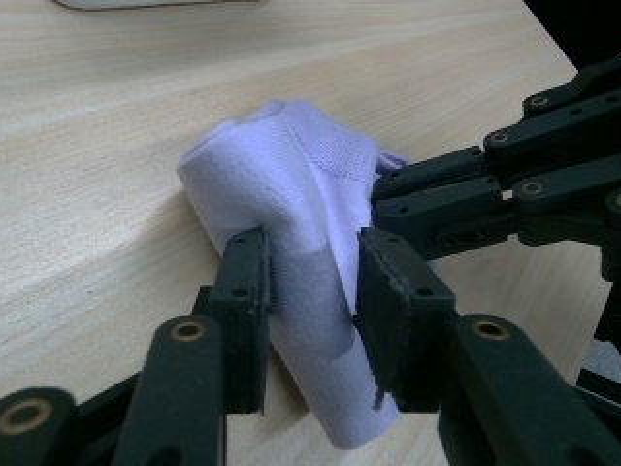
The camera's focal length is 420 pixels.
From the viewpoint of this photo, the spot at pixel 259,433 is 4.4 in away.
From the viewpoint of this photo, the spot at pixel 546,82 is 14.5 in away.
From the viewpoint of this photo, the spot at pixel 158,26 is 6.0 in away.
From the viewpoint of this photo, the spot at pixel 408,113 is 8.8 in away.
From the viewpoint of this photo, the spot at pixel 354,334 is 3.8 in away.
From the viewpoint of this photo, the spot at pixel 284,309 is 3.7 in away.
